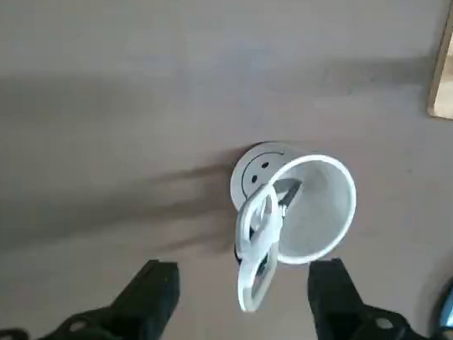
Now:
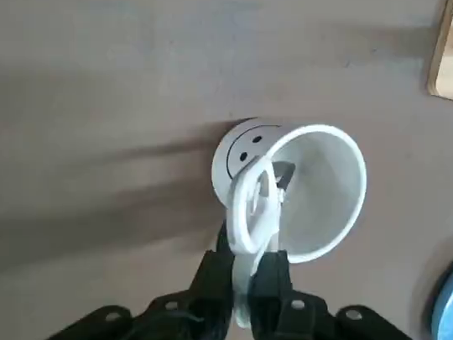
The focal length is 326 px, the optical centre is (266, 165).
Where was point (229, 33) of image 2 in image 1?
[244, 75]
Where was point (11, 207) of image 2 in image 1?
[74, 219]
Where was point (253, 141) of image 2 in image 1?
[262, 166]
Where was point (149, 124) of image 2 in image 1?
[179, 152]
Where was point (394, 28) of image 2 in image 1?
[393, 60]
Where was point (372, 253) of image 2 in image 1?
[376, 260]
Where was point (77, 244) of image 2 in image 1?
[122, 248]
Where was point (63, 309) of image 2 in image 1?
[110, 300]
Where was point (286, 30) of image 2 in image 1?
[293, 69]
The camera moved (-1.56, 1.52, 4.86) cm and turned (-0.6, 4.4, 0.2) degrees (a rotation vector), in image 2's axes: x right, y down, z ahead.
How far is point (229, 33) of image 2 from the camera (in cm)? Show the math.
Match in image 1: (244, 75)
Lens distortion: small
Corrected for the turn = (244, 75) rotated by (0.6, -4.4, -0.2) degrees = (218, 71)
Disparity in y = 71 − 33 = 38 px
Pixels from centre = 71 − 165 = -94 px
Depth = (focal length × move down − pixels from centre × move ahead) / disparity = (326 × 1.52 − (-94) × 4.86) / 38 = (495.52 − (-456.84)) / 38 = 952.36 / 38 = 25.1 cm
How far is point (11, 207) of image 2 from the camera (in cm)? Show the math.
Match in image 1: (74, 219)
Lens distortion: small
Corrected for the turn = (74, 219) rotated by (0.6, -4.4, -0.2) degrees = (39, 219)
Disparity in x = 39 − 11 = 28 px
Pixels from centre = 39 − 266 = -227 px
Depth = (focal length × move right − pixels from centre × move ahead) / disparity = (326 × (-1.56) − (-227) × 4.86) / 28 = (-508.56 − (-1103.22)) / 28 = 594.66 / 28 = 21.2 cm
